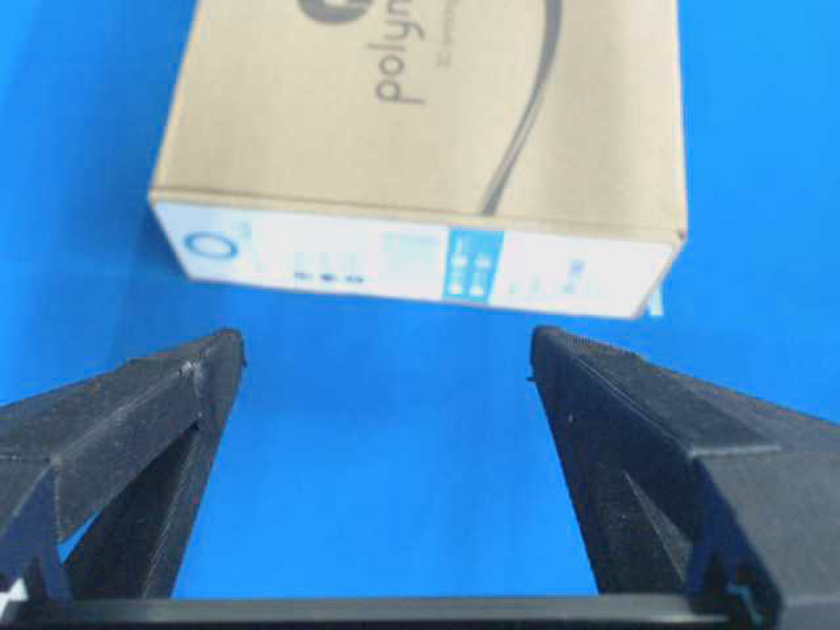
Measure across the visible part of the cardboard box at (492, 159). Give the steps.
Real size: about 20.2 cm
Opposite edges: (159, 159), (684, 159)
Size in the image = 684 - 159 = 525 px
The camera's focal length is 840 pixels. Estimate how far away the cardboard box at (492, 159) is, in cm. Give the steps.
Depth = focal length * real size / size in the image = 840 * 20.2 / 525 = 32.3 cm
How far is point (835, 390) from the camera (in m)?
0.361
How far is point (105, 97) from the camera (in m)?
0.416
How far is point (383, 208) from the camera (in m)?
0.316
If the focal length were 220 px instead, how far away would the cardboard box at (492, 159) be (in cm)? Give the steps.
Depth = focal length * real size / size in the image = 220 * 20.2 / 525 = 8.5 cm
